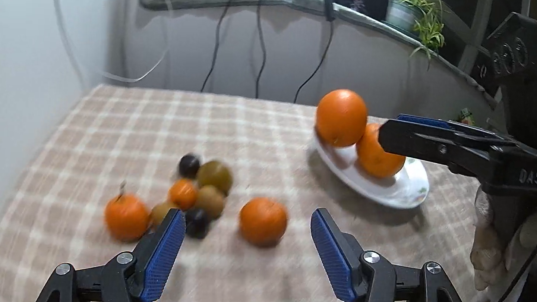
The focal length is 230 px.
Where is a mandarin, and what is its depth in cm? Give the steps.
Location: (263, 222)
Edge pixels: (238, 222), (287, 222)
Size in pixels = 287 − 238 = 49 px
Real size ≈ 3.8 cm
Distance from the camera = focal length × real size / size in pixels = 230 × 3.8 / 49 = 17.8 cm
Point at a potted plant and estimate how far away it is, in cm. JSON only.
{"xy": [408, 9], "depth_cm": 45.4}
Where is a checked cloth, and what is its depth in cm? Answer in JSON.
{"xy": [215, 295], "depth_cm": 13.9}
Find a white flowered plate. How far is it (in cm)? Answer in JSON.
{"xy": [394, 191], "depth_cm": 24.5}
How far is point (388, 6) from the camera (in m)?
0.523
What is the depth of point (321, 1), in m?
0.417
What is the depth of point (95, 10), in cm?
28.0
